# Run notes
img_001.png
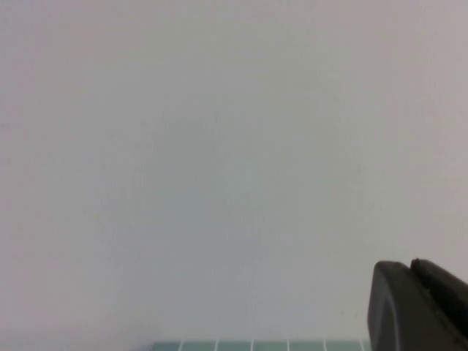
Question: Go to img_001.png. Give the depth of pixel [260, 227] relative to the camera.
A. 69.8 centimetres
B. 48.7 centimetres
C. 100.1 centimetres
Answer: B

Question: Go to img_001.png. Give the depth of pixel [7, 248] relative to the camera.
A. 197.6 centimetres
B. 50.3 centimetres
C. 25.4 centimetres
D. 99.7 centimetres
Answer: B

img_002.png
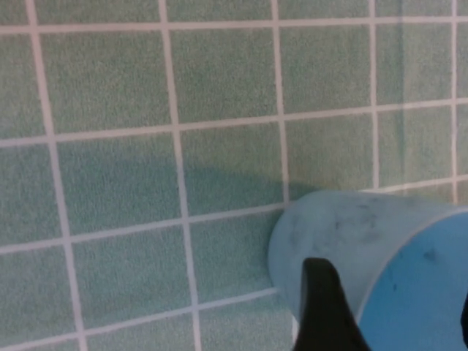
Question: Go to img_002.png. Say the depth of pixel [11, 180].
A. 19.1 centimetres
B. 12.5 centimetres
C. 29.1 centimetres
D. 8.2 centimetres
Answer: A

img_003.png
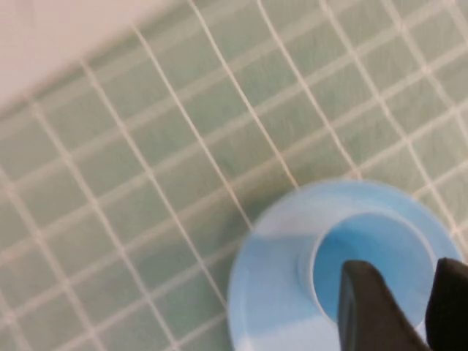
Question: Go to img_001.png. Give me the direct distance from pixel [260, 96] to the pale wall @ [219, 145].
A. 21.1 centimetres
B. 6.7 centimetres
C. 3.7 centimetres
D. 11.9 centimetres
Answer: B

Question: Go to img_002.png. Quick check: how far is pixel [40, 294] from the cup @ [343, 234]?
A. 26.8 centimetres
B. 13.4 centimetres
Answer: B

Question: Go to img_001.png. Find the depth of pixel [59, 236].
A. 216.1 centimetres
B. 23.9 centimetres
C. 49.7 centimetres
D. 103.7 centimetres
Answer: C

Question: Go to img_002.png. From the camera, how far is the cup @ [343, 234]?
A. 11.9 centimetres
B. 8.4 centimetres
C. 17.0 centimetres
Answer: C

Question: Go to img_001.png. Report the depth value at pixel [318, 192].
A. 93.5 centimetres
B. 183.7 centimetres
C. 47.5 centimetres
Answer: C

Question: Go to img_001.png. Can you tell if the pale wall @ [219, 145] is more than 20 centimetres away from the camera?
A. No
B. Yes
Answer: B

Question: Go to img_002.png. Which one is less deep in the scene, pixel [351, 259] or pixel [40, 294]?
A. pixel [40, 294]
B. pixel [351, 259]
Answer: B

